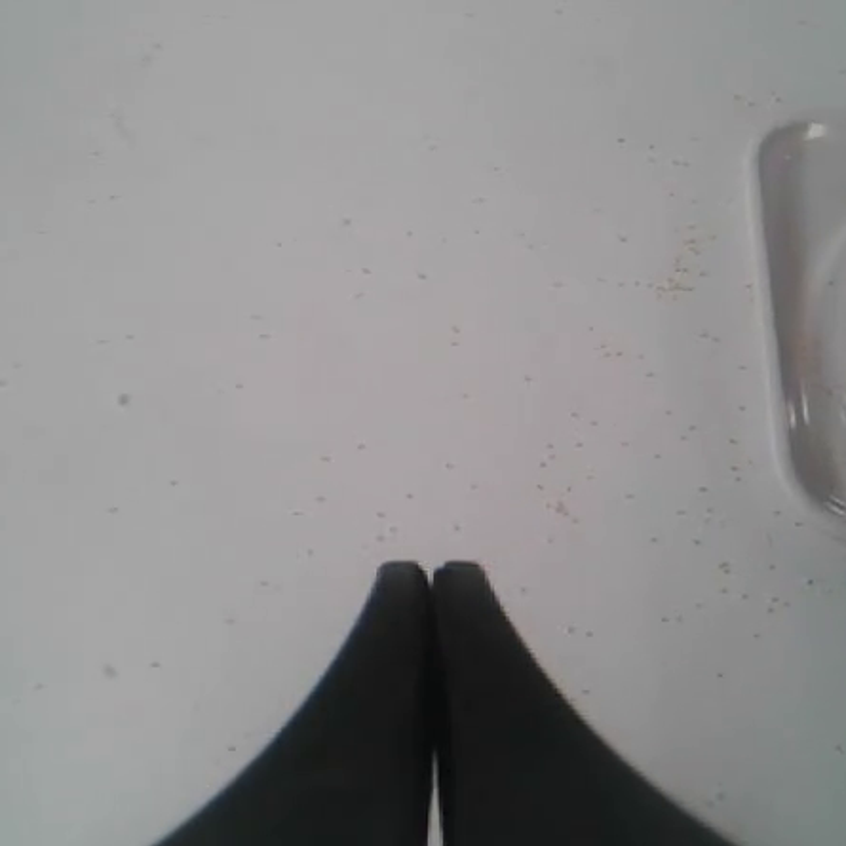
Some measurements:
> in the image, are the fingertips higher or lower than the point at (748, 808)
Higher
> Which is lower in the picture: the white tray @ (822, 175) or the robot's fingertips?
The robot's fingertips
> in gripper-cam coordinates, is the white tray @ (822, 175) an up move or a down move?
Up
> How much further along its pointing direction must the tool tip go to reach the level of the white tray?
About 0.32 meters
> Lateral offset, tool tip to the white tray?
0.18 meters right
